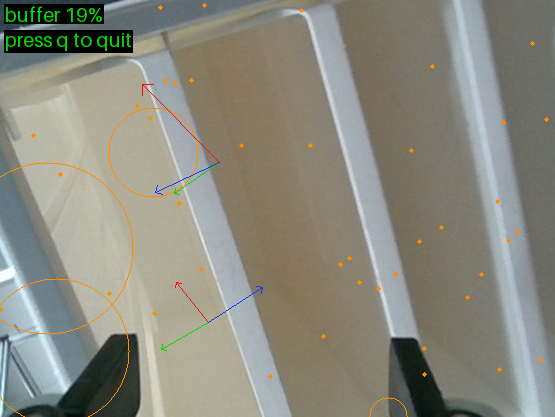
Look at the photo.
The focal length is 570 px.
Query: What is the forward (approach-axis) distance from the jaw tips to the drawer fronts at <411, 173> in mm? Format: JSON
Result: {"result_mm": 139}
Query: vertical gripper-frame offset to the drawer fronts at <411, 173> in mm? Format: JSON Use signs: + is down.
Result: {"down_mm": -45}
